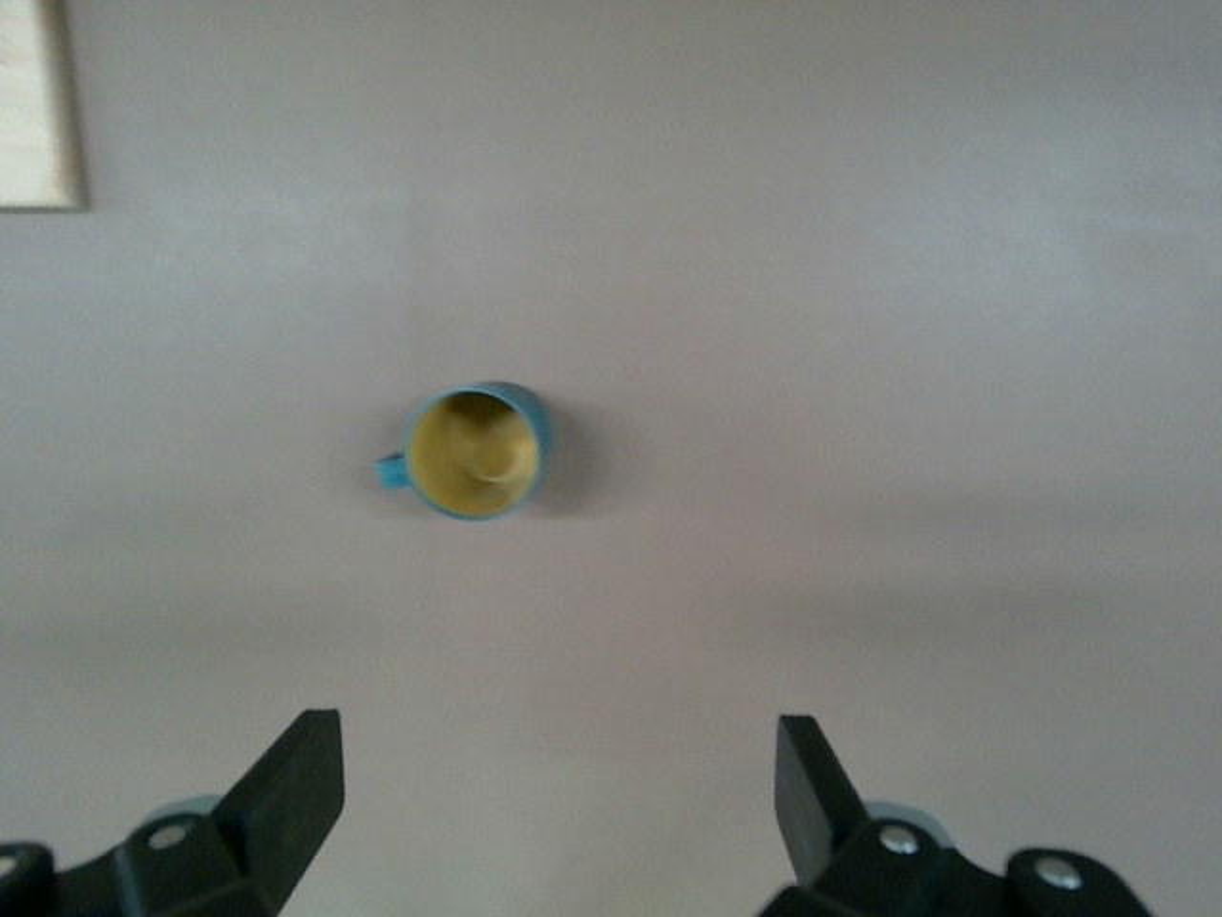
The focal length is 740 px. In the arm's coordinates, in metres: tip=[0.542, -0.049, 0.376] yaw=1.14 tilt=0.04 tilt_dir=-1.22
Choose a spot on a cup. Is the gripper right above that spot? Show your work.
Cup: pixel (478, 440)
Spot straight below the gripper: (611, 467)
Offset right in the image ≈ -0.097 m
Offset up in the image ≈ 0.022 m
Image right, in the arm's axes = (cos(yaw), sin(yaw)) = (cos(1.14), sin(1.14)) = (0.418, 0.909)
Image up, in the arm's axes = (-sin(yaw), cos(yaw)) = (-0.909, 0.418)
Move = offset right × image right + offset up × image up = -0.097 × (0.418, 0.909) + 0.022 × (-0.909, 0.418) = (-0.061, -0.079) m
Target = tip + move = (0.542, -0.049) + (-0.061, -0.079) = (0.481, -0.128) m
Length of the move = √((-0.061)² + (-0.079)²) = 0.100 m
Lined up (within 0.02 m)? 0.100 ≥ 0.02, so no
